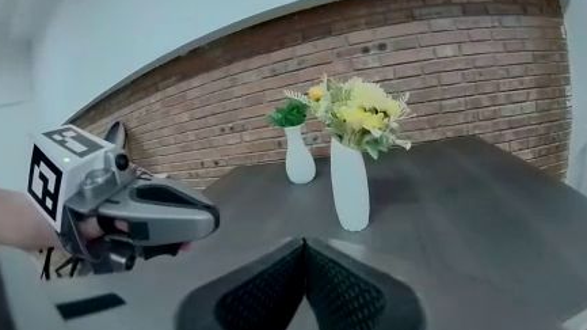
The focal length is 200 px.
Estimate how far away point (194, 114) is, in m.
1.085
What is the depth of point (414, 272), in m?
0.274
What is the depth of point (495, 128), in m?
0.754
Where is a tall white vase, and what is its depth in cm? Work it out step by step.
Pixel: (347, 186)
Edge pixels: (333, 185), (368, 182)
Size in the image = √((368 − 333)² + (185 − 182)²) = 35 px
Actual size ≈ 7.1 cm
Depth = focal length × actual size / size in the image = 200 × 7.1 / 35 = 40.6 cm
